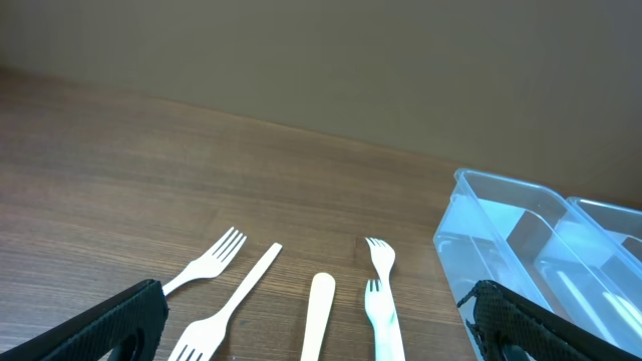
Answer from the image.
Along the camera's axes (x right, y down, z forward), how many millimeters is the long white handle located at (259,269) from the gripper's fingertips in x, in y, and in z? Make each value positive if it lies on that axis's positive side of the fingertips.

(-59, 51, 217)

